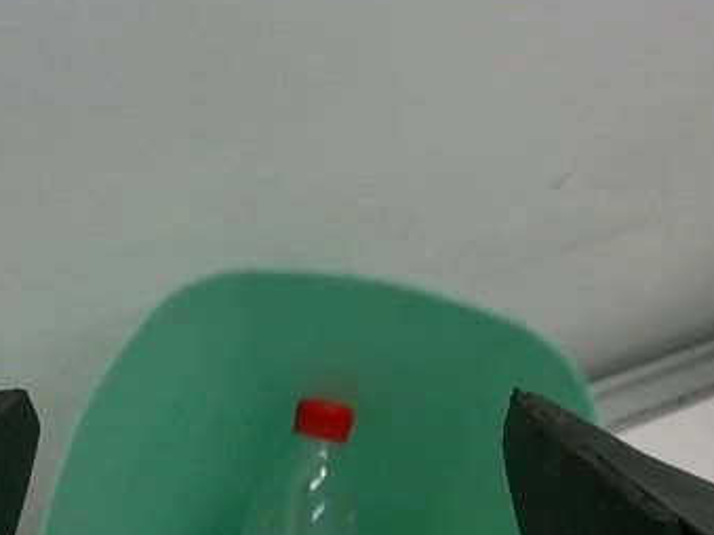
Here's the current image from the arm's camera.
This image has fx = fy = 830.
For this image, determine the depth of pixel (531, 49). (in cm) approx. 46.9 cm
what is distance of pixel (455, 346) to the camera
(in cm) approx. 40.8 cm
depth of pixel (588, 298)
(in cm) approx. 66.2 cm
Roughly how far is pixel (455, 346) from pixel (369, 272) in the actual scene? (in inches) approx. 5.2 in
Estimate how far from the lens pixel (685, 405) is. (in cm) approx. 71.0 cm
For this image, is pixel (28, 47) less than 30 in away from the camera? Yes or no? yes
